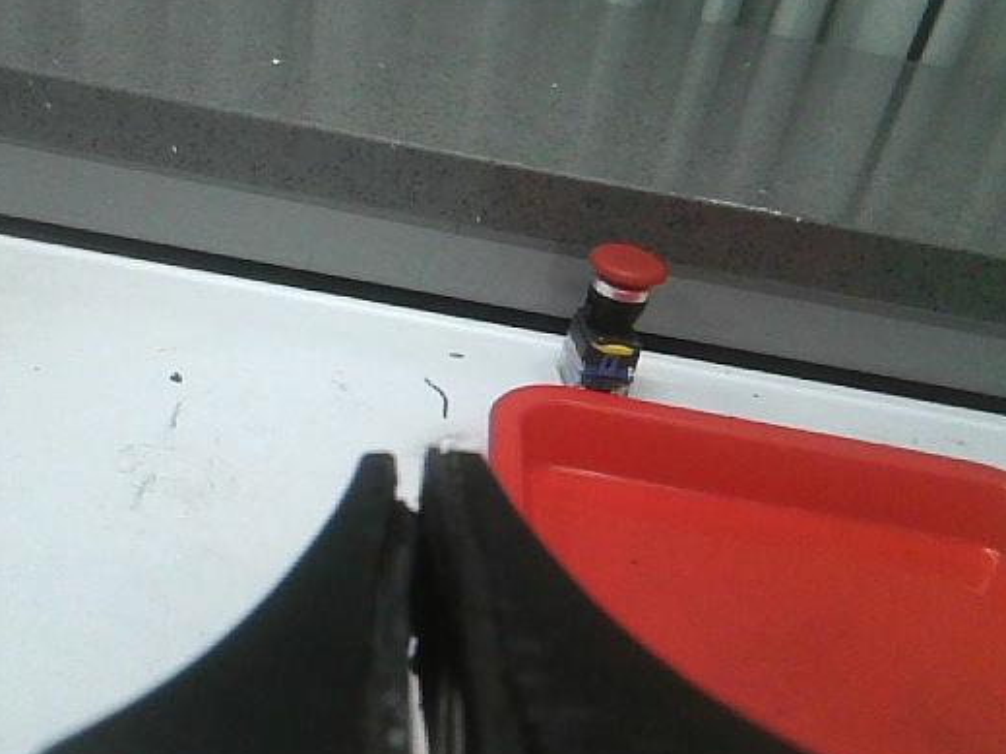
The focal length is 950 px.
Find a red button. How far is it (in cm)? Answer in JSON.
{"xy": [625, 264], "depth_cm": 46.3}
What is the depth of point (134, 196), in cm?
53.7
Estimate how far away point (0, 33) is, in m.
0.547
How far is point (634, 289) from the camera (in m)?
0.460
